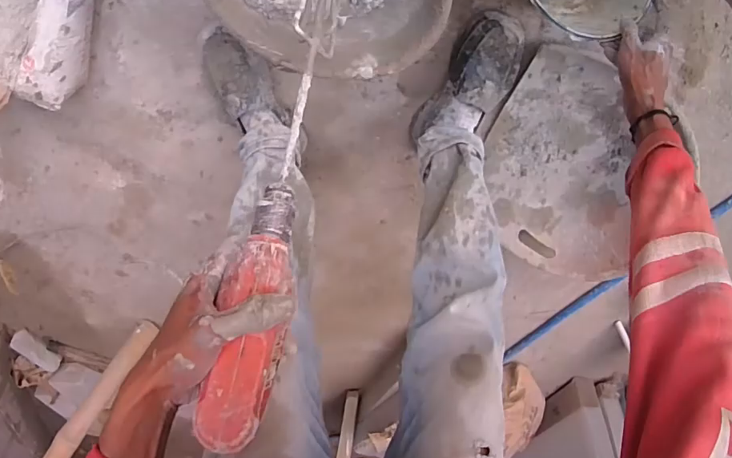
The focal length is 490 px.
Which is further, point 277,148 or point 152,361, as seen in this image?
point 277,148

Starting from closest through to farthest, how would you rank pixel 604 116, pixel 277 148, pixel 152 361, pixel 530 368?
pixel 152 361 → pixel 277 148 → pixel 604 116 → pixel 530 368

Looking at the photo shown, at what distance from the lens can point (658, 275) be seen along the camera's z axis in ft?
1.138

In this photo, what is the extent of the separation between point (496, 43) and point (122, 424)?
0.703m

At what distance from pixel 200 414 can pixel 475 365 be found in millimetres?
319

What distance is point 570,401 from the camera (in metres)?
1.473

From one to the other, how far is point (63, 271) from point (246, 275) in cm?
112.5

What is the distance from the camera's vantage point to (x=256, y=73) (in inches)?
28.43

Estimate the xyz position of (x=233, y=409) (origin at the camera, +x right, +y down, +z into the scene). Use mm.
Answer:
(-89, 127, 321)

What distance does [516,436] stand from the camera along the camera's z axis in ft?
4.178

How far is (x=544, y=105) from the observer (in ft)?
2.687

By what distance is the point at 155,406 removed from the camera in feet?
1.029

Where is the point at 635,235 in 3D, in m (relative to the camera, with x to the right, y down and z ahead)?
(0.243, 0.004, 0.390)

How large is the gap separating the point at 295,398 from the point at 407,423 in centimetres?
13.4

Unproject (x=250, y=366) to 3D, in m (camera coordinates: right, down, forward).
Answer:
(-0.080, 0.098, 0.334)

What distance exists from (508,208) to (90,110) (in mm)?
851

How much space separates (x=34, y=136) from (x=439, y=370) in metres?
0.913

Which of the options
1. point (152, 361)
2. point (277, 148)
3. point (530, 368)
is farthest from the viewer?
point (530, 368)

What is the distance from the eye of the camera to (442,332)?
565 millimetres

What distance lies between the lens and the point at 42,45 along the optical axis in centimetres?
60.0

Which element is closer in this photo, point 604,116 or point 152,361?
point 152,361

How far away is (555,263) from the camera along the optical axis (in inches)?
37.39
